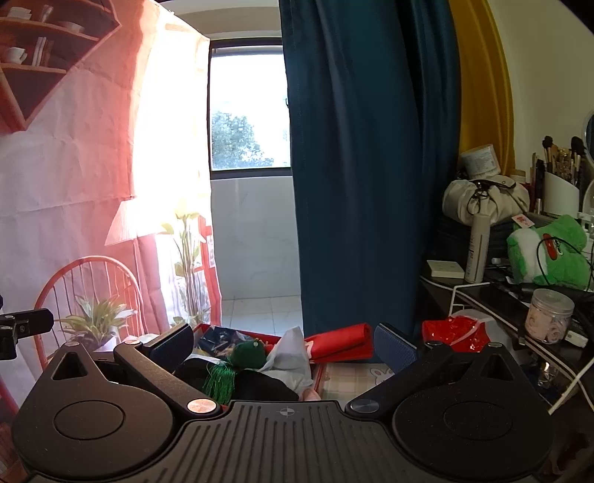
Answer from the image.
Work out whether point (496, 231) or point (382, 341) is the more distant one. Reply in plain English. Answer: It's point (496, 231).
Work out whether point (507, 361) or point (264, 350) is the more distant one. Reply in plain English. Answer: It's point (264, 350).
Work out whether point (449, 89) or point (389, 72) is the more distant one. Reply in plain English. Answer: It's point (449, 89).
Report the depth value at point (291, 94). Reply in plain English. Answer: Maybe 54.9 centimetres.
